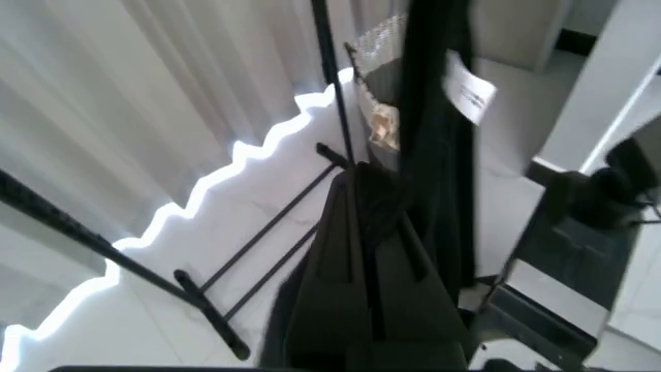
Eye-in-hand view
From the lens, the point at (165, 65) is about 40.7 in away.
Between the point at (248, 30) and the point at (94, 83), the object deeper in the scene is the point at (248, 30).
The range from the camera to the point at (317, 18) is 32.1 in.
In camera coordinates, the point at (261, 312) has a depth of 42.3 in.
